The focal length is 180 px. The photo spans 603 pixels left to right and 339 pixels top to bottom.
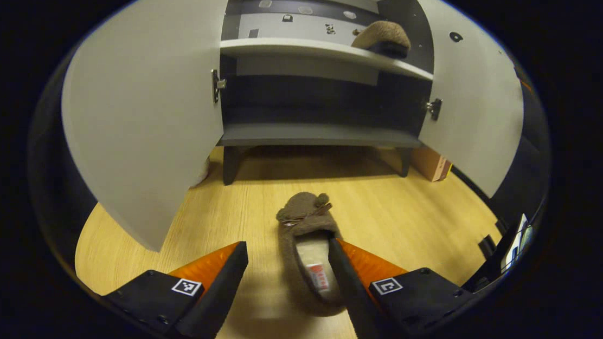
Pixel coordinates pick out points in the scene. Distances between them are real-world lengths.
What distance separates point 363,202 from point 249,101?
1.377ft

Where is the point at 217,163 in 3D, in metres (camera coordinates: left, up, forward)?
(0.207, 0.017, 0.391)

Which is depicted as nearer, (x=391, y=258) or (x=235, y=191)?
(x=391, y=258)

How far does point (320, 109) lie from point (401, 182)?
311 millimetres

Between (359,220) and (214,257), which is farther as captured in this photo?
(359,220)

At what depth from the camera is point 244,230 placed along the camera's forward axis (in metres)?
0.254

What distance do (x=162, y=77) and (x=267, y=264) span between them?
27.7 cm

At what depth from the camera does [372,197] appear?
0.335 meters

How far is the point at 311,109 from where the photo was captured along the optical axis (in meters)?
0.452

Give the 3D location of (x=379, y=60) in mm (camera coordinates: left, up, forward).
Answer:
(-147, 219, 230)

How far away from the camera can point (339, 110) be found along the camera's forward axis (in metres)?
0.467

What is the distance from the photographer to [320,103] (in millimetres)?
488

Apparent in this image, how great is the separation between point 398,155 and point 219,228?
0.538m

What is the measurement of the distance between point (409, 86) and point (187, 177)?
20.64 inches

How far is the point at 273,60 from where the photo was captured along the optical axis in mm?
373

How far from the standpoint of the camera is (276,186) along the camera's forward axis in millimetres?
348

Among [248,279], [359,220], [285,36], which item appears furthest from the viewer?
[285,36]

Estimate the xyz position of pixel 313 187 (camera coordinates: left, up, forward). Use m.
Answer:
(-0.024, -0.041, 0.356)

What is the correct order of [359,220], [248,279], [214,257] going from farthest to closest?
[359,220]
[248,279]
[214,257]

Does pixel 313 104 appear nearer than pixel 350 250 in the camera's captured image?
No

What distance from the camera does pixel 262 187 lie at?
0.342 meters

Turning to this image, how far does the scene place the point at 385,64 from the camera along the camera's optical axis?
0.253 meters

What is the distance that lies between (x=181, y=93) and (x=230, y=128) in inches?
7.83
